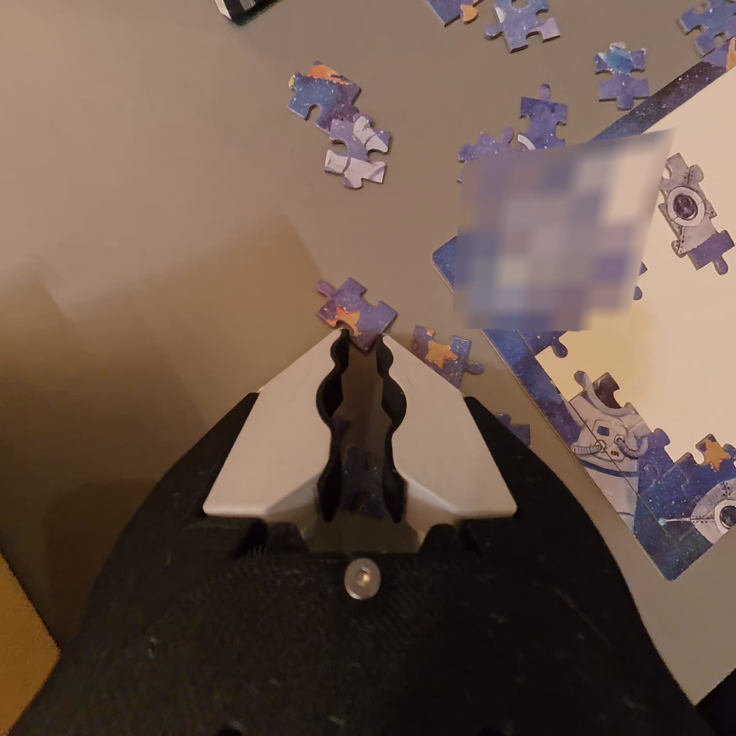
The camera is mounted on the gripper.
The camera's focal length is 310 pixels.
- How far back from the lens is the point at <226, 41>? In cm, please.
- 16.0 cm.
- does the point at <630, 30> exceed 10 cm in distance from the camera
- Yes.
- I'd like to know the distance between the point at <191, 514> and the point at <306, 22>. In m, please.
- 0.236 m.
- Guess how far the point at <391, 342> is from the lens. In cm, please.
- 12.5 cm.
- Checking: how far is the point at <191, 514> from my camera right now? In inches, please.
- 2.5 in.
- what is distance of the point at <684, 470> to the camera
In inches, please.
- 6.6 in.
